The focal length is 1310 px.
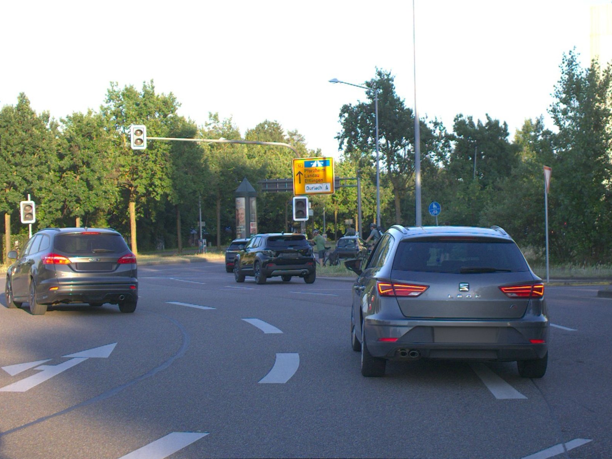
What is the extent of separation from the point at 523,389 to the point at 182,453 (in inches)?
168

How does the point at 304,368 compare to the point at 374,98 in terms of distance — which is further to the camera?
the point at 374,98

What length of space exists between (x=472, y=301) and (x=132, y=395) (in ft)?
9.76

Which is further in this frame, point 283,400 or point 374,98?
point 374,98

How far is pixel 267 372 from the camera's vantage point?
13.0 m

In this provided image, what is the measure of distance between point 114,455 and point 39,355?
21.2ft

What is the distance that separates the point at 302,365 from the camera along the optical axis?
1349cm

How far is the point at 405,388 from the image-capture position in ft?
38.0

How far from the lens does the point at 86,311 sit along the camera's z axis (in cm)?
2240

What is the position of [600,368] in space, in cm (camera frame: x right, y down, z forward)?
(298, 140, 1329)

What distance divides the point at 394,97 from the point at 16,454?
69.9 m

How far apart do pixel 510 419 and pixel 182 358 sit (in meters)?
5.49

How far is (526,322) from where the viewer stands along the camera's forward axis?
36.4 ft

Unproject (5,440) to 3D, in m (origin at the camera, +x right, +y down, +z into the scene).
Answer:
(-2.05, 1.42, 8.92)

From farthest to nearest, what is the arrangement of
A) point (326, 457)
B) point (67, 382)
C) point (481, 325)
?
point (67, 382) > point (481, 325) > point (326, 457)

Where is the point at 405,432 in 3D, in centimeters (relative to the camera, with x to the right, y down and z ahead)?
(69, 141, 916)

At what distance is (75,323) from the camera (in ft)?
63.6

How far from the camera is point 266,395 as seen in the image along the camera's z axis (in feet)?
36.6

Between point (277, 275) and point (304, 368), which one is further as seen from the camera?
point (277, 275)

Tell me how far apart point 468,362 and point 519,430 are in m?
1.89

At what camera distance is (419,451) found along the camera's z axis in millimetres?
8469

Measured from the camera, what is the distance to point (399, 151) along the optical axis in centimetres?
7759

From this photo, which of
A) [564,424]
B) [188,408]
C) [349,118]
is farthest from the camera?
[349,118]
